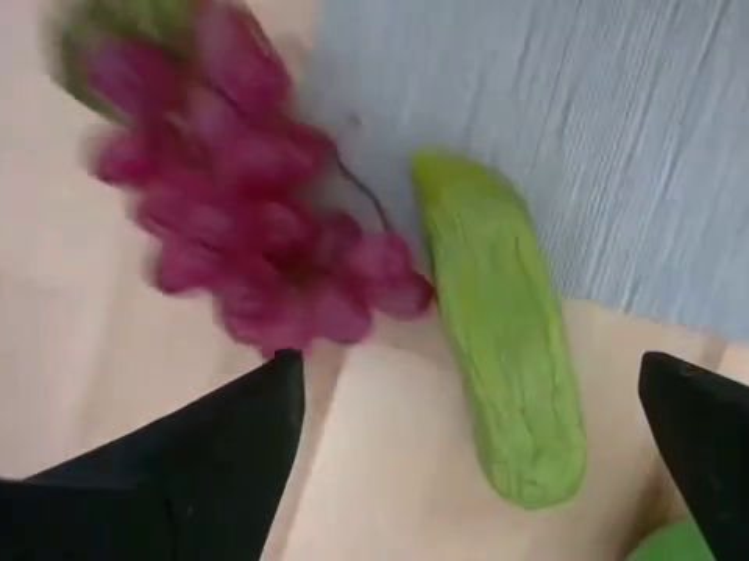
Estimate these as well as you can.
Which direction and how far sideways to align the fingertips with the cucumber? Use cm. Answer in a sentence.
The left/right displacement of the cucumber relative to the tool tip is 1.1 centimeters to the right.
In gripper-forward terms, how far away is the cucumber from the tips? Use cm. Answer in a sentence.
Only counting the approach direction, the cucumber is forward of the fingertip plane by 4.3 centimeters.
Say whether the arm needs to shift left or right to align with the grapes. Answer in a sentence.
Horizontally, the grapes is offset from the gripper to the left.
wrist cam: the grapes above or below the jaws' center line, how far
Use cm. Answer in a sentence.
To line the gripper up with the grapes in its own frame, it must move 1.4 centimeters up.
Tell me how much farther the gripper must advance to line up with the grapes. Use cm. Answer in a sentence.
Along the gripper's pointing direction, the grapes lies ahead of the fingertips by 4.4 centimeters.
